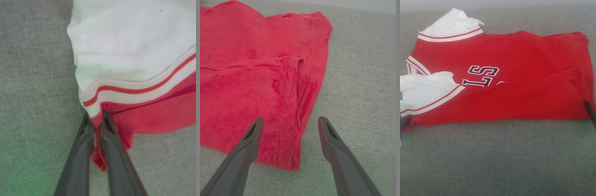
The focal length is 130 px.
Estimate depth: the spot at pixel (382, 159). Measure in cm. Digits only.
14.6
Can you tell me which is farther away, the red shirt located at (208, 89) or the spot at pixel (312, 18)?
spot at pixel (312, 18)
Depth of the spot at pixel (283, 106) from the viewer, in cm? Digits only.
14.8
